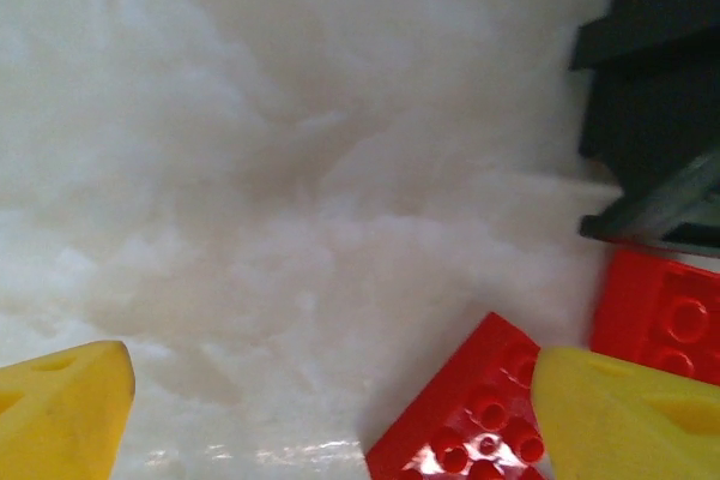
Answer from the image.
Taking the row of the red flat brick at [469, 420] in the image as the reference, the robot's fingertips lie above it.
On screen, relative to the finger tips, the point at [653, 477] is lower.
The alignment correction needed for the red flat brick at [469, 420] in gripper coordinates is 4.0 cm right and 4.7 cm down.
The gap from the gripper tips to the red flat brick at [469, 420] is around 6.7 cm.
